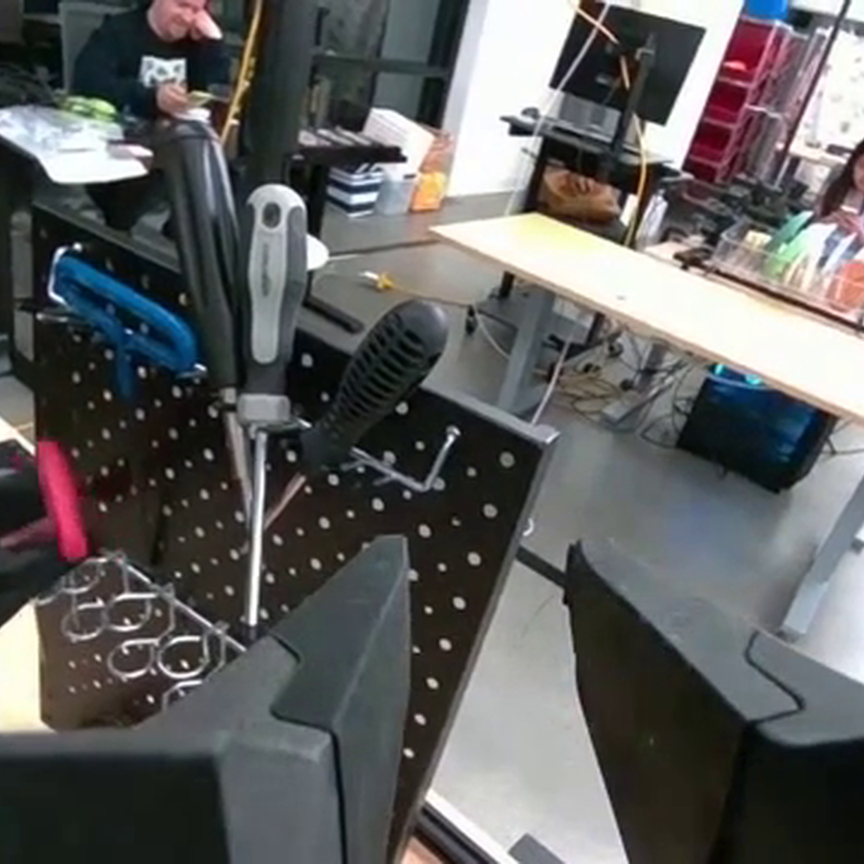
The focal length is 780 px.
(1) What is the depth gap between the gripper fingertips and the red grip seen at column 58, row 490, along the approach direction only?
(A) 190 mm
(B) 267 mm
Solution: B
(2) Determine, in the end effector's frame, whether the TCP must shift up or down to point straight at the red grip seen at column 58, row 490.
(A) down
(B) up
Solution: A
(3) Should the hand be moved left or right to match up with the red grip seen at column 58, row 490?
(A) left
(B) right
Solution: A
